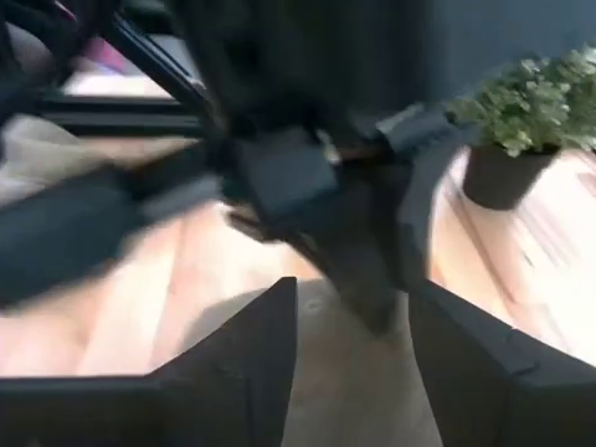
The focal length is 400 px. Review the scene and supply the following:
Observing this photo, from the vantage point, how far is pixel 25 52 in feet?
1.470

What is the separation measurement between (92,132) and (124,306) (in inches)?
11.08

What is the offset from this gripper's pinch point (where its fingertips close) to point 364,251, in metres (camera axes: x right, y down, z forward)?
(0.005, -0.010, 0.021)

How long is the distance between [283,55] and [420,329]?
0.237ft

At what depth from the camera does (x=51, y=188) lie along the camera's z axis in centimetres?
8.3

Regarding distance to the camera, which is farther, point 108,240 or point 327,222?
point 327,222

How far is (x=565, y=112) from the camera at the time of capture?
0.996 feet

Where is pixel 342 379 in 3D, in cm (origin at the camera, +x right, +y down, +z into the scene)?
(3.0, 10.7, 27.3)

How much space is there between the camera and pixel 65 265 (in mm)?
81

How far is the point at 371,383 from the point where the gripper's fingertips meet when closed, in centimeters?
18.9

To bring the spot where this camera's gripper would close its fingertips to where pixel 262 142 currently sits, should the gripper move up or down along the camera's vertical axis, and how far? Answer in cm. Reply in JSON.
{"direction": "up", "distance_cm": 4.0}

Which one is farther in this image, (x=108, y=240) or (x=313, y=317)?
(x=313, y=317)

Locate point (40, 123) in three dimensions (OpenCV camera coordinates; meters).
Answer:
(-0.294, -0.114, 0.477)

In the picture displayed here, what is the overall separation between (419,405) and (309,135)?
0.735 ft

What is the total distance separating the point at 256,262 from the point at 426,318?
0.269 m

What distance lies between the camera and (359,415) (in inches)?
10.02

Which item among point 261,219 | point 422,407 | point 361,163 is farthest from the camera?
point 422,407

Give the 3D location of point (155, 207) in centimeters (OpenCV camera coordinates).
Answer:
(-3.6, -0.4, 10.4)

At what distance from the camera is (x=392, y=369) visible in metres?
0.279

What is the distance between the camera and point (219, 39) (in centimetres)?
9.9

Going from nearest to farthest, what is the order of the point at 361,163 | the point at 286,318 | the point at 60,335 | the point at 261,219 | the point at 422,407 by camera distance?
the point at 286,318, the point at 261,219, the point at 361,163, the point at 422,407, the point at 60,335

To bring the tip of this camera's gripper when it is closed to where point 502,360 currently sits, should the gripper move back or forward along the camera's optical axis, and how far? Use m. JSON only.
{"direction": "back", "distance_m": 0.046}

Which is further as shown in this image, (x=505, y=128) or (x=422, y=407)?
(x=505, y=128)

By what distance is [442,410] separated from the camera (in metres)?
0.084

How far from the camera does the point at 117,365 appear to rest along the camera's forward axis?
0.276m

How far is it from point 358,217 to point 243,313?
0.183 feet

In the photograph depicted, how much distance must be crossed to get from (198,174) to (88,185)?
3.1 cm
